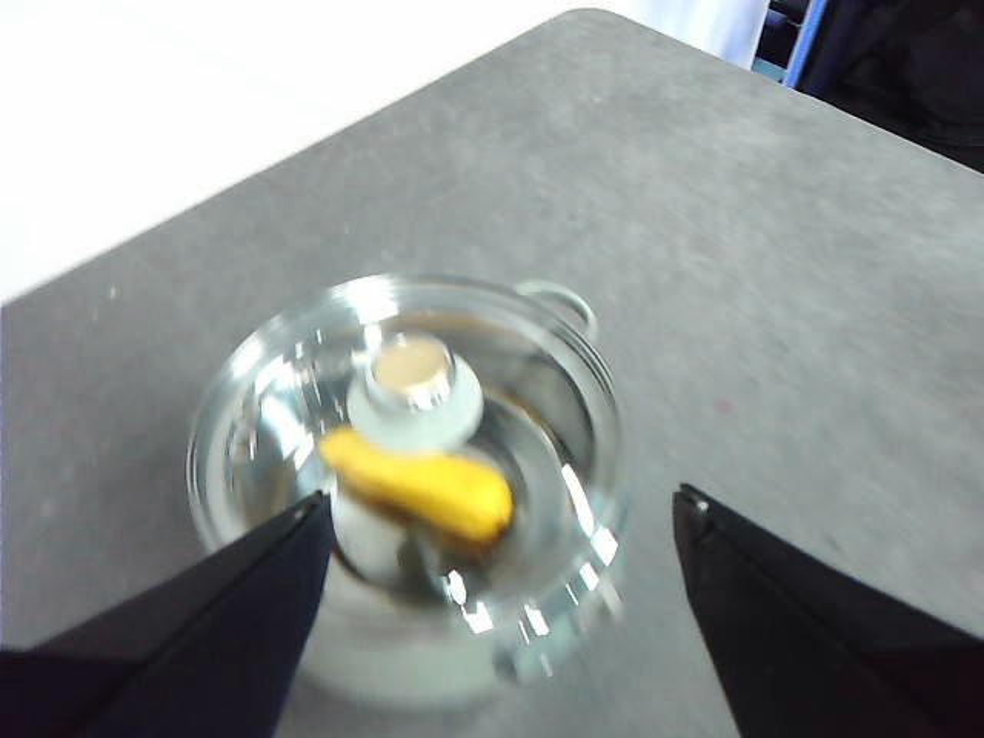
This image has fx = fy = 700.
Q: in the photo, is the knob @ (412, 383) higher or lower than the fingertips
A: Higher
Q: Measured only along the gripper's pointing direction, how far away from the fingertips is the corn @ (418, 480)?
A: 26.1 cm
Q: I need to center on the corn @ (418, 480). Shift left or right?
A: Left
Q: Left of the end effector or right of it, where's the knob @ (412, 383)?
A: Left
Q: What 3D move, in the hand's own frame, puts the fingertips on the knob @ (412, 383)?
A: Left by 4.4 cm, then down by 5.4 cm, then forward by 20.3 cm
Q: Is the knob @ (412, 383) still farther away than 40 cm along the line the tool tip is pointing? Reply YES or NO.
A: NO
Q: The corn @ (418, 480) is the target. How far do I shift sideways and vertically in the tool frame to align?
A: Left by 5.2 cm, then down by 14.1 cm
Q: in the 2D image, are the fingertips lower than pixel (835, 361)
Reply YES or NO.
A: YES
